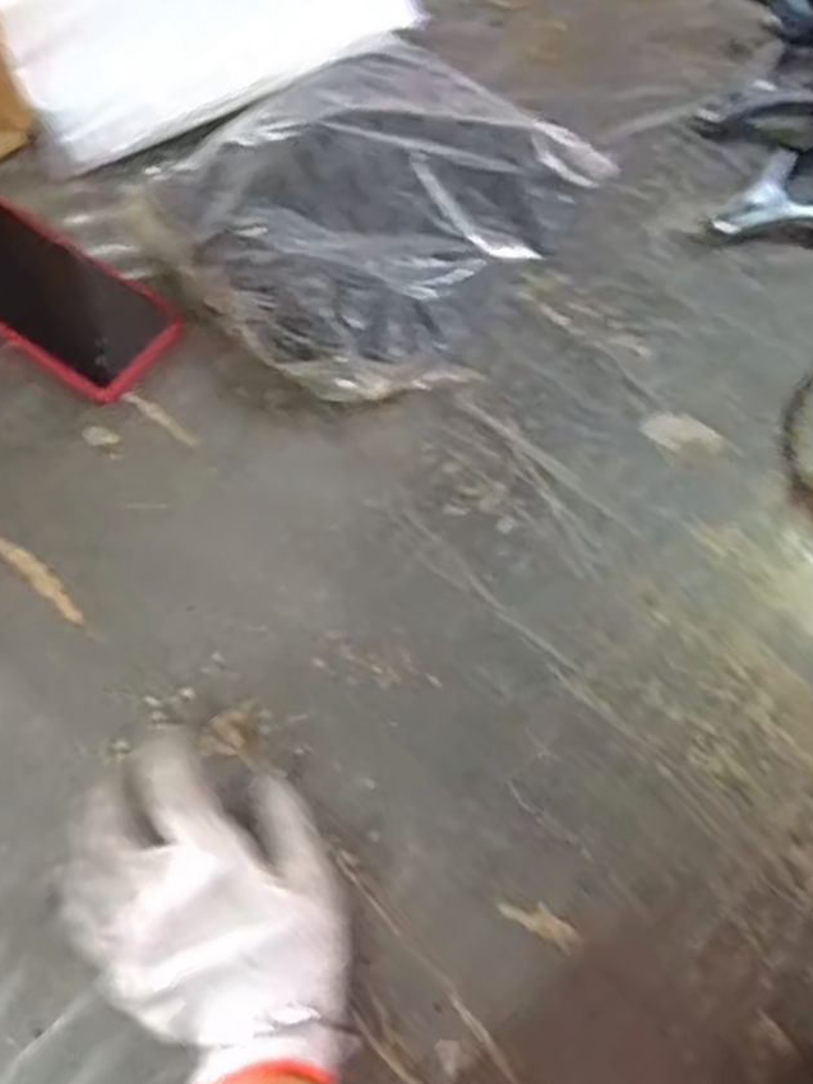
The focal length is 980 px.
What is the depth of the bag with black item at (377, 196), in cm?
63.6
